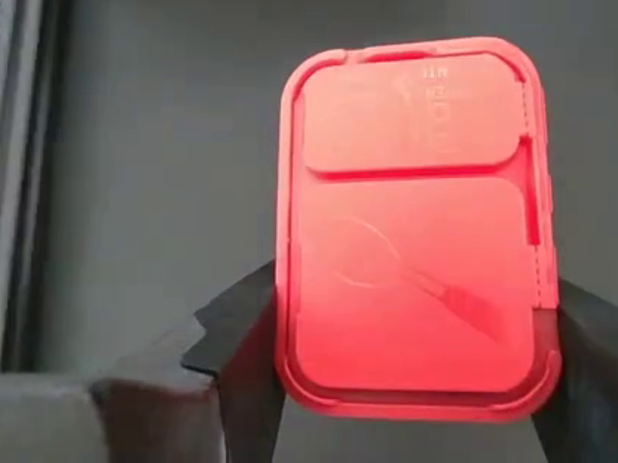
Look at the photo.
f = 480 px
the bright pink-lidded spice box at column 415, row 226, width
4.7 cm

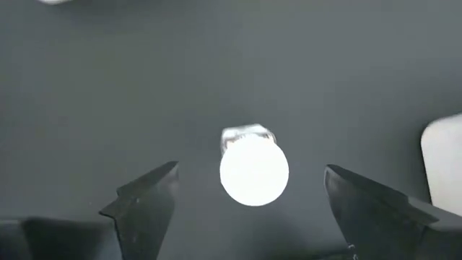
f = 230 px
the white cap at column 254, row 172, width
4.4 cm

